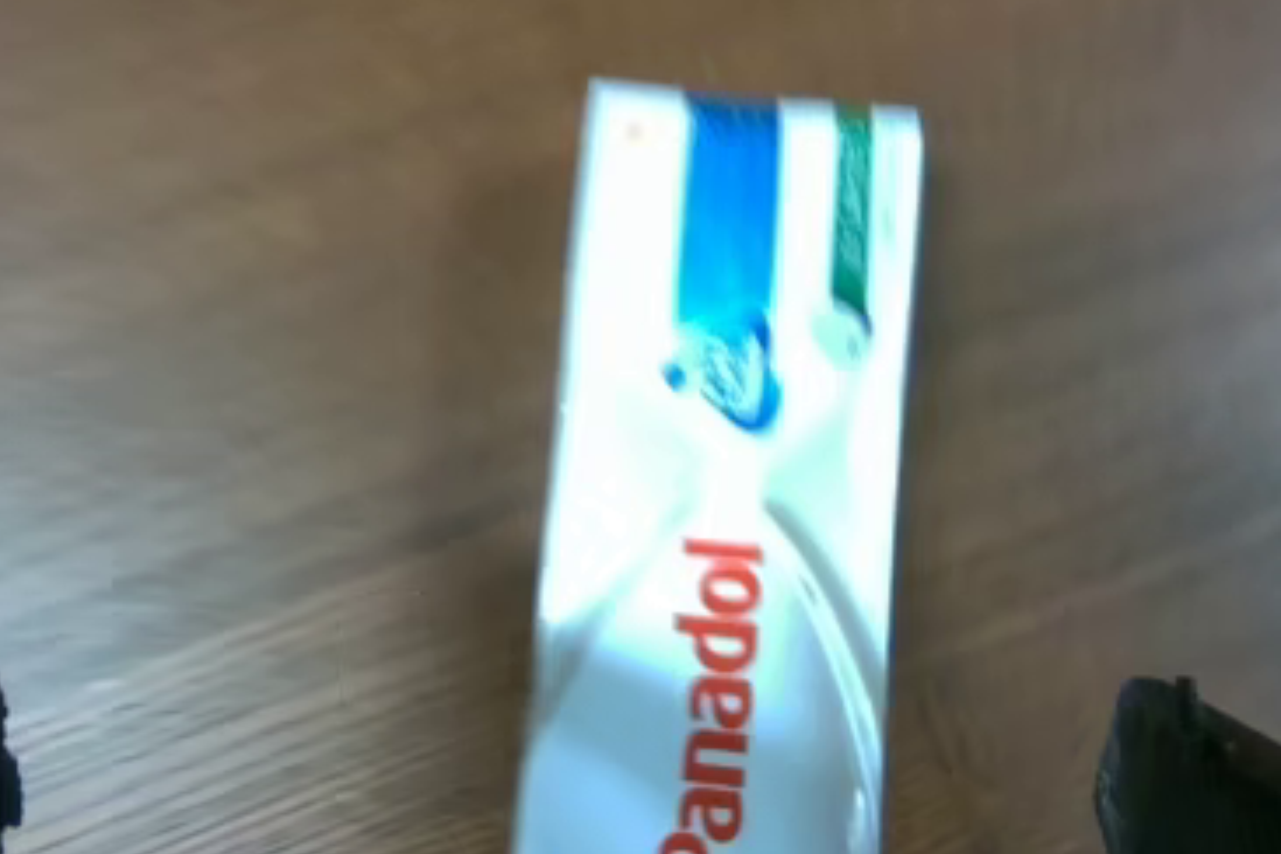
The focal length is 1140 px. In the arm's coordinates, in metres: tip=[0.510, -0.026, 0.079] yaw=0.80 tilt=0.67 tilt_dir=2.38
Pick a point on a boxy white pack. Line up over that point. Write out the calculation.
Boxy white pack: at (694, 824)
Where the gripper would land: (558, 669)
Offset right in the picture ≈ 0.019 m
Offset up in the picture ≈ -0.021 m
Picture right, in the arm's axes = (cos(yaw), sin(yaw)) = (cos(0.80), sin(0.80)) = (0.697, 0.717)
Picture up, in the arm's axes = (-sin(yaw), cos(yaw)) = (-0.717, 0.697)
Move = offset right * picture right + offset up * picture up = 0.019 * (0.697, 0.717) + (-0.021) * (-0.717, 0.697) = (0.028, -0.001) m
New position = tip + move = (0.510, -0.026) + (0.028, -0.001) = (0.538, -0.027) m
Length of the move = sqrt(0.028^2 + (-0.001)^2) = 0.028 m
Lined up before the move (within 0.02 m)? 0.028 >= 0.02, so no
